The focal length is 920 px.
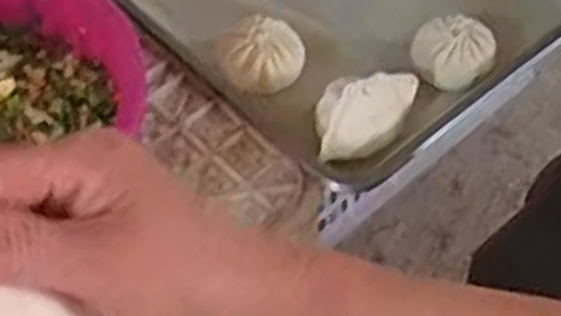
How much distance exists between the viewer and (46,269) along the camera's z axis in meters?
0.310

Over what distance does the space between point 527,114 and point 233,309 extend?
1035 millimetres

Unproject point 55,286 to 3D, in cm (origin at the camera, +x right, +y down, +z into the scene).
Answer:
(-7.4, 4.2, 31.4)

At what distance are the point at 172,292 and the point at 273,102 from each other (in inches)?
24.77

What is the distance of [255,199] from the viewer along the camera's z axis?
0.786m

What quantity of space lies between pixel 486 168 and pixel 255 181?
1.803 feet

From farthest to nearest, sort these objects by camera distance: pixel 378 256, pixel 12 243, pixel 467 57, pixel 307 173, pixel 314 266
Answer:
pixel 378 256, pixel 467 57, pixel 307 173, pixel 314 266, pixel 12 243

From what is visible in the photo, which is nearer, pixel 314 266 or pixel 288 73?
pixel 314 266

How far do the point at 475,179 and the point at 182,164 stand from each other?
20.99 inches

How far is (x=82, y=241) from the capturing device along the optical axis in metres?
0.311

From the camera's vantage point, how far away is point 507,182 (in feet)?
3.919

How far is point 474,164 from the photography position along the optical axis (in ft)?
4.074

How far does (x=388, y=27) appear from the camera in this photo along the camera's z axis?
116.4cm

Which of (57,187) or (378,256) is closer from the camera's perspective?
(57,187)

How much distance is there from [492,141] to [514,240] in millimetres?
710

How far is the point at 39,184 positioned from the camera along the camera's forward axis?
0.320 metres

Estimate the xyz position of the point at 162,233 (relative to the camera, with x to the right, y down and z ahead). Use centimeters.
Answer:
(-3.9, 2.6, 31.9)

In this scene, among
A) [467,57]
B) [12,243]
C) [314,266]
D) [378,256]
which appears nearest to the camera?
[12,243]

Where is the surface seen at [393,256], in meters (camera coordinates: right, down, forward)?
(0.139, 0.121, 1.125)

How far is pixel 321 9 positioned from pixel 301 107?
0.111 m

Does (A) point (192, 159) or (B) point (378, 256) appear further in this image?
(B) point (378, 256)

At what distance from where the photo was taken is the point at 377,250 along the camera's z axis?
1.117 metres

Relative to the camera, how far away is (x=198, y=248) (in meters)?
0.322
